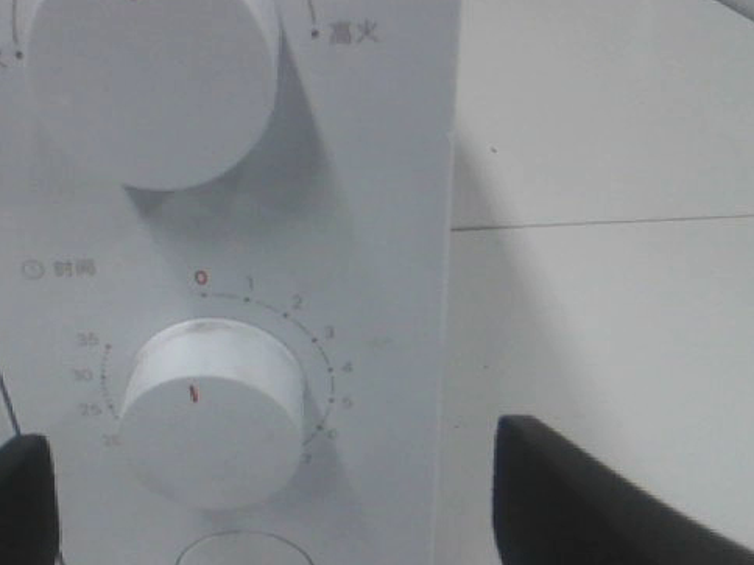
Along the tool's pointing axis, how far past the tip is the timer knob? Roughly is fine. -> 2 cm forward.
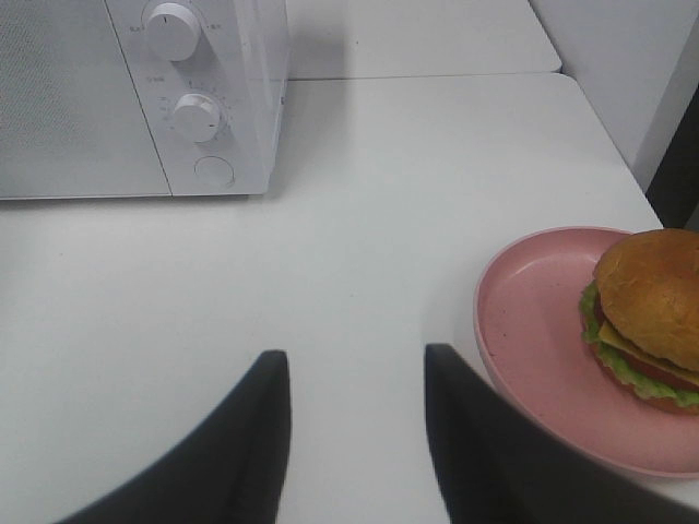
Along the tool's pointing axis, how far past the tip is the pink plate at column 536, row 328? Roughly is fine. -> 26 cm forward.
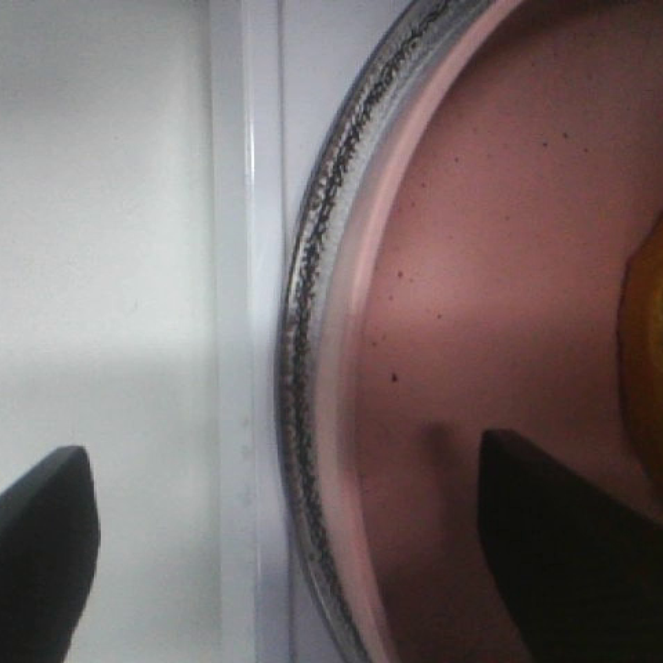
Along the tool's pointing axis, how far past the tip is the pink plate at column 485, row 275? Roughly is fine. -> 5 cm forward.
